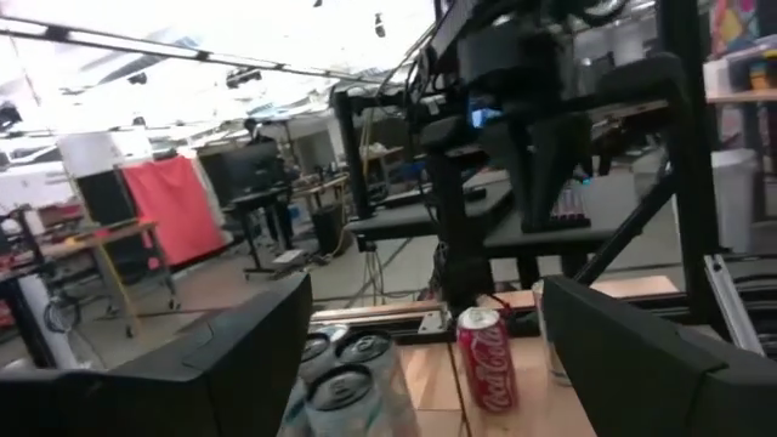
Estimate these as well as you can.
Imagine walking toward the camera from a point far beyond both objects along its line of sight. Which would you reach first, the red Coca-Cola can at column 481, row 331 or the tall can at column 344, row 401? the red Coca-Cola can
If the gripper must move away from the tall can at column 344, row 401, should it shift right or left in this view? right
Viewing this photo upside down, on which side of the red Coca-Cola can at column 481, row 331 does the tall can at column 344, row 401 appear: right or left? right
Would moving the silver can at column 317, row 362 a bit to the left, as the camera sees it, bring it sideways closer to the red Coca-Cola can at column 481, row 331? no
